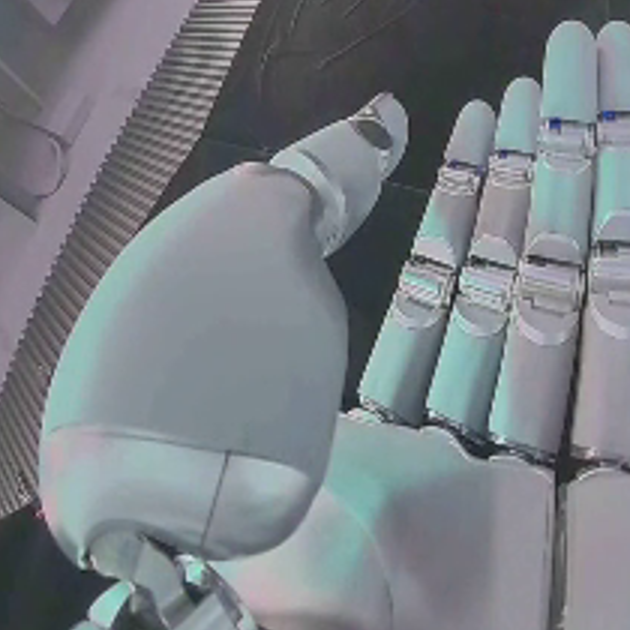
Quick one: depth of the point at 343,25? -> I'd estimate 1033 mm.
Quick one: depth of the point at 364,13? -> I'd estimate 1002 mm.
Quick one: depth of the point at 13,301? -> I'd estimate 1479 mm.
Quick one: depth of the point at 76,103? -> I'd estimate 1687 mm.
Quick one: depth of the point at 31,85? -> I'd estimate 1540 mm.
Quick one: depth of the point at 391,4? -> I'd estimate 964 mm.
